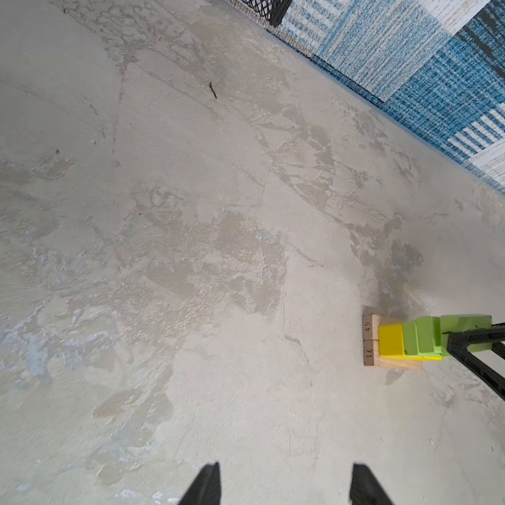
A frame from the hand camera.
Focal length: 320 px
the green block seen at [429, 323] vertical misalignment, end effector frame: Down 0.079 meters.
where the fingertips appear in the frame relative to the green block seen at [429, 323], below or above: Below.
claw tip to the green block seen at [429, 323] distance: 0.230 meters.
